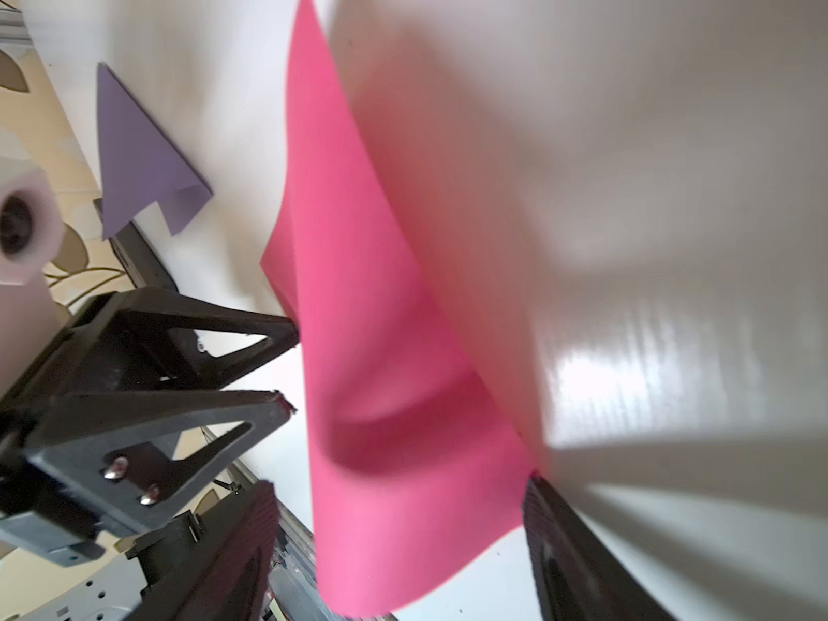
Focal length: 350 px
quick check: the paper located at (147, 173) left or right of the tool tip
Left.
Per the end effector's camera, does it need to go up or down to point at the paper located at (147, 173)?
Up.
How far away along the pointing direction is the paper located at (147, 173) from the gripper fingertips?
17 cm.
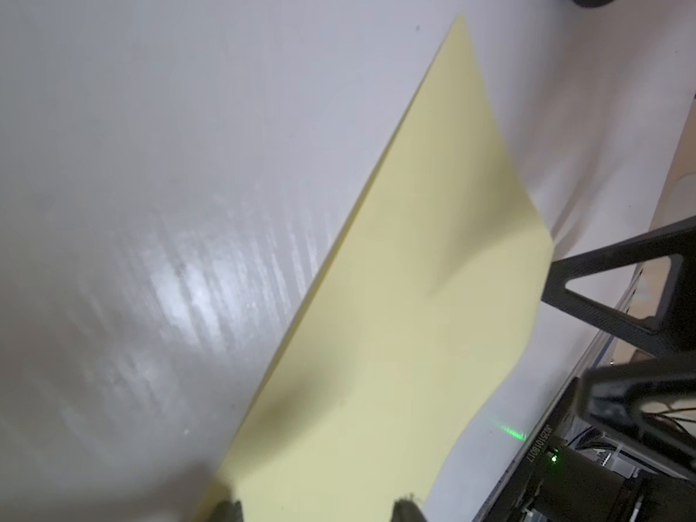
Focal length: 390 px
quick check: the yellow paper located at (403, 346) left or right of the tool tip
Right.
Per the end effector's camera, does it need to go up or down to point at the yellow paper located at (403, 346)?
Up.
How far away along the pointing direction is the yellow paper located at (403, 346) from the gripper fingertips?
4 cm.
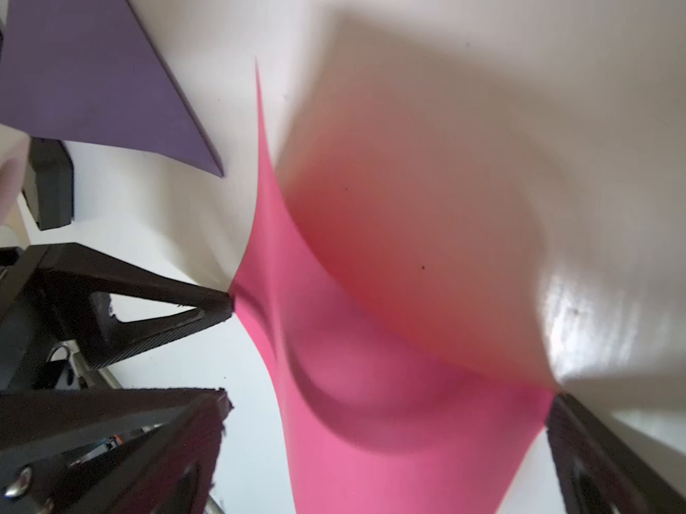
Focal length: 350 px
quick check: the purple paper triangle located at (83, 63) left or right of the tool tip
Left.
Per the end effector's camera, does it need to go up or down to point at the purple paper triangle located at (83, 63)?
Up.
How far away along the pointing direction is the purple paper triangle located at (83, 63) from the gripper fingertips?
14 cm.
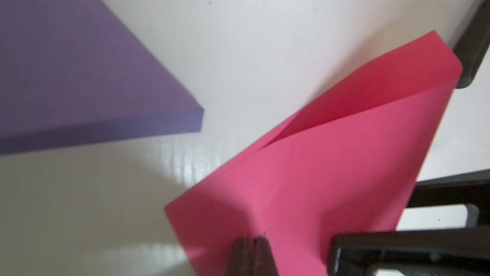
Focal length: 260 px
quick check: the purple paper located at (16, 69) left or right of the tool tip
Left.
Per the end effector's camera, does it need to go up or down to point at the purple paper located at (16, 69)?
Up.
